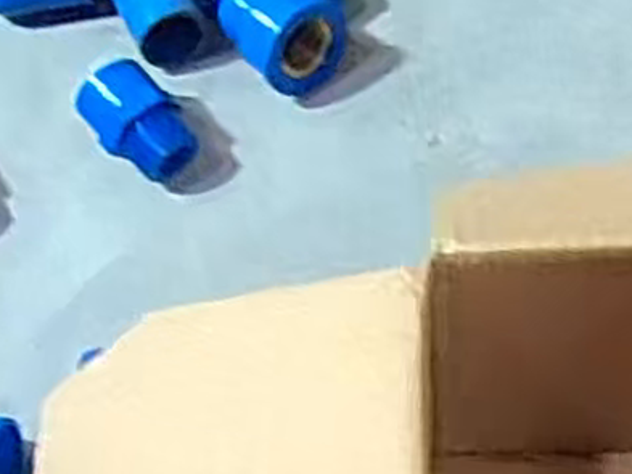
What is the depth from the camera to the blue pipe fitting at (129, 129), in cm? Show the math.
Edges: (90, 73), (184, 170)
Physical size across the view ≈ 5.4 cm
Size in pixels = √((184 − 90)² + (170 − 73)²) = 135 px
Focal length ≈ 1210 px
Distance from the camera = focal length × physical size ÷ size in pixels = 1210 × 5.4 ÷ 135 = 48.4 cm
